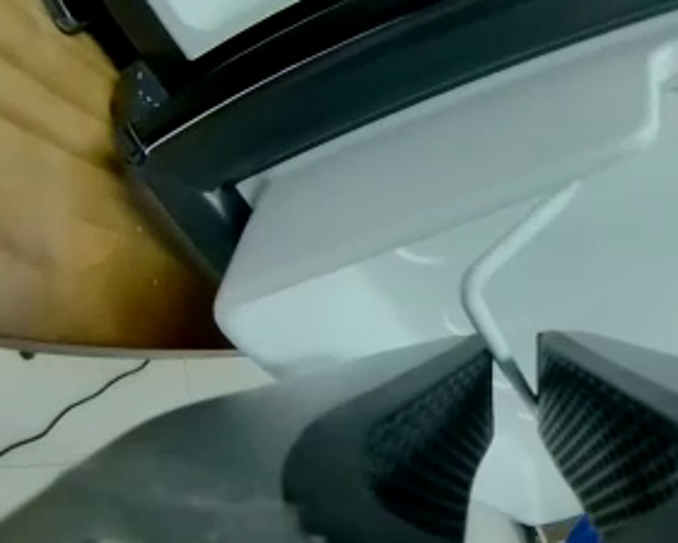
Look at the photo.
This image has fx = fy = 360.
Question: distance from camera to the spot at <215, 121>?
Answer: The spot at <215, 121> sits about 0.128 metres away.

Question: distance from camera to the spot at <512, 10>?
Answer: The spot at <512, 10> sits about 0.077 metres away.

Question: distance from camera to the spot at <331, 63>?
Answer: The spot at <331, 63> sits about 0.105 metres away.

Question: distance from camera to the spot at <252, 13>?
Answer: The spot at <252, 13> sits about 0.136 metres away.

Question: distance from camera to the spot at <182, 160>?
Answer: The spot at <182, 160> sits about 0.142 metres away.

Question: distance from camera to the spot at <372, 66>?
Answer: The spot at <372, 66> sits about 0.101 metres away.

